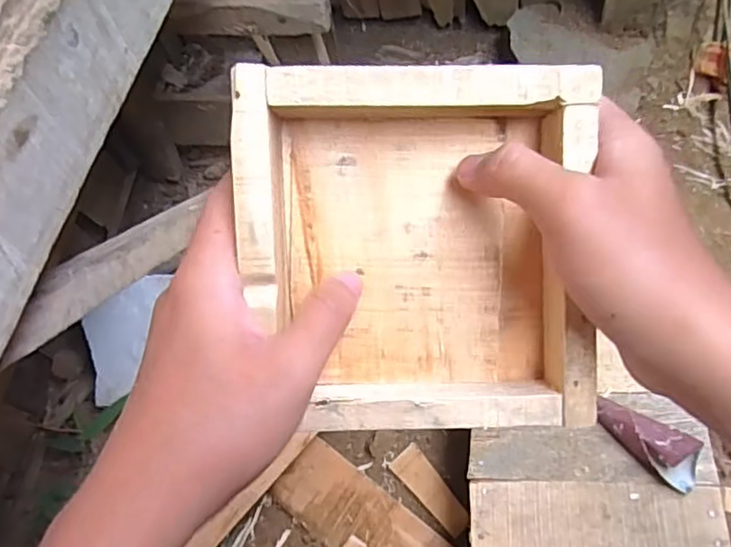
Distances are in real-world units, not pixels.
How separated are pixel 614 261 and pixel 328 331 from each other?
0.365 ft

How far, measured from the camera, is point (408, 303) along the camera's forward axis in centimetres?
27.2

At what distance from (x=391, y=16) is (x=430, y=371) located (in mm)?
1067

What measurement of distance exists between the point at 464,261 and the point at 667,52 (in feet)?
3.12

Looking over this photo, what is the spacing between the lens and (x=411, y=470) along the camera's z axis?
70.5cm

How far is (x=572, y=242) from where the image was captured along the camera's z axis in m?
0.20

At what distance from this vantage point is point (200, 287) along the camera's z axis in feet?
0.75

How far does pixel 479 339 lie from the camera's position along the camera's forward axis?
26.9 cm

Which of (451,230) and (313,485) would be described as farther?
(313,485)

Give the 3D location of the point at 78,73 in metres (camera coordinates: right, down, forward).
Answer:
(-0.169, -0.118, 0.361)

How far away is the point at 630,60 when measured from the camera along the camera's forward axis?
99.5cm

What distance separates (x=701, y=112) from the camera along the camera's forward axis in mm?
951

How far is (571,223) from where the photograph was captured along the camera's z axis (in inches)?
7.97

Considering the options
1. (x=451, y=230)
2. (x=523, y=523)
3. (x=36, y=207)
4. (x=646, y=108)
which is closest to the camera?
(x=451, y=230)

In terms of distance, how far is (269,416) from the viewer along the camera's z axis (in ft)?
0.70

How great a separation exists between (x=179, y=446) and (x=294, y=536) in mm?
584

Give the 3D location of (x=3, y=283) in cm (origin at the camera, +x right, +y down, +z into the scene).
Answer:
(-18.7, 0.5, 31.5)

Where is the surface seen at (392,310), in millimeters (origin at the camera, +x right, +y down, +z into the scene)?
(13, 17, 273)

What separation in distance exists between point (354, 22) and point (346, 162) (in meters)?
1.05

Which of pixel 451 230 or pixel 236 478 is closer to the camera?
pixel 236 478

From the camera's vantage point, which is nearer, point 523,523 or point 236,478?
point 236,478

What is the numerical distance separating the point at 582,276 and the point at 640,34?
97.5 cm

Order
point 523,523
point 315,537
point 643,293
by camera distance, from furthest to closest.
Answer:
point 315,537
point 523,523
point 643,293
